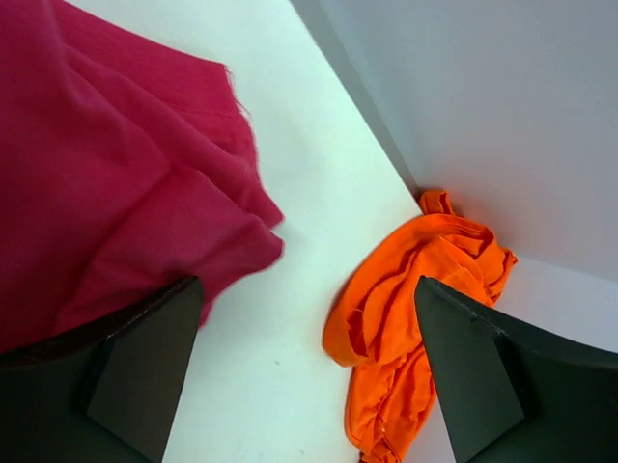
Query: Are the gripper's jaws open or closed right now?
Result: They are open.
Query: How far does point [469, 184] lie from the point of view of this shot (inches)? Number only.
Result: 13.6
Query: Nearer to camera: the point at [106, 183], or point [240, 53]?
Result: point at [106, 183]
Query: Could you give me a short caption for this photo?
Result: Two brightly coloured cloths lie on a pale surface below a robot gripper.
Query: Is the gap between the camera and point [61, 404] smaller than 1.1in? (Y/N)
Result: N
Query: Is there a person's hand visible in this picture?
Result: No, there is no hand in view.
